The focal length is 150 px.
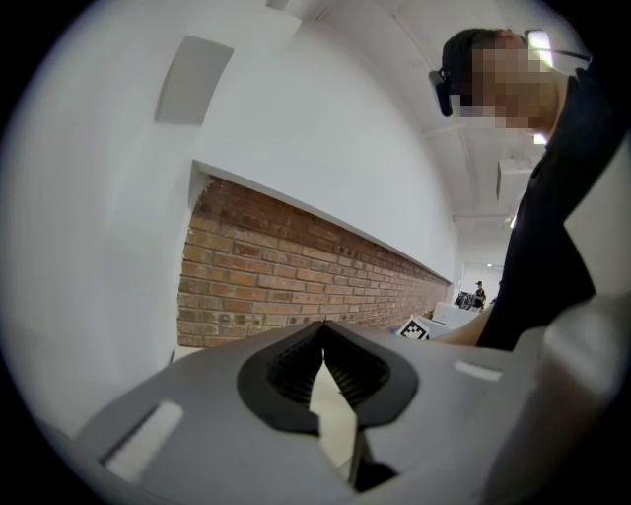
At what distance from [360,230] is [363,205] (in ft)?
0.411

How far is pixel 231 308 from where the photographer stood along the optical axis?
53.6cm

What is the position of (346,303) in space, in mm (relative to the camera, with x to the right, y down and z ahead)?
(197, 321, 904)

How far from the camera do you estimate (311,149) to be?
515mm

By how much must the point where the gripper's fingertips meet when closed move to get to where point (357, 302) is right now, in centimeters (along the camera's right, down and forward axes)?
(27.7, 28.5, 85.4)

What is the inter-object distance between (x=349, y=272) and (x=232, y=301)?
65.4 centimetres

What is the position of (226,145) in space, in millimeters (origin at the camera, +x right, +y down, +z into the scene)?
(-269, -324, 353)

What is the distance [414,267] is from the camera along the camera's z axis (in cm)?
151.5

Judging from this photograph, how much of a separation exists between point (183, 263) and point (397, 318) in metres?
1.767

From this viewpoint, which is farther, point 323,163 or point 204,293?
point 323,163

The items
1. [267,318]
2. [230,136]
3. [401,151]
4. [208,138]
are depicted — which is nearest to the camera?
[208,138]

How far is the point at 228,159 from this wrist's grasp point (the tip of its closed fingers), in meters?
0.497

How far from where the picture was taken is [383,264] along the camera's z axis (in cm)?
110.9

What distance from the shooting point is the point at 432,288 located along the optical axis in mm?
2130

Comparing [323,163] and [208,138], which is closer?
[208,138]

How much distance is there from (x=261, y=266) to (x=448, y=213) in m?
3.079

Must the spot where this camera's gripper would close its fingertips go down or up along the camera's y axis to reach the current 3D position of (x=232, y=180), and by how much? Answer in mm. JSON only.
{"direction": "up", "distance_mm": 303}

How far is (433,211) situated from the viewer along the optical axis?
1.454 m

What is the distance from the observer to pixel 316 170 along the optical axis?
1.767 ft

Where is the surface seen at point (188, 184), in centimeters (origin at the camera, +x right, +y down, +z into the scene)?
(-39.4, -21.1, 35.8)

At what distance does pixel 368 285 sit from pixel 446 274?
2421mm

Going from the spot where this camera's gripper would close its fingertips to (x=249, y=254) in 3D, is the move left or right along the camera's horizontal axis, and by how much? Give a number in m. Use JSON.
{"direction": "left", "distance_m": 0.272}

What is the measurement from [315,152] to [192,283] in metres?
0.686

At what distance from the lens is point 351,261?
0.898 metres

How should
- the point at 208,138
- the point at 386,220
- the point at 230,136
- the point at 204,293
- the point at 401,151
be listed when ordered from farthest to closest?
the point at 401,151
the point at 386,220
the point at 204,293
the point at 230,136
the point at 208,138

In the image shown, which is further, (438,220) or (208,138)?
(438,220)

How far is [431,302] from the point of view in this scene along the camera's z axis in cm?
220.7
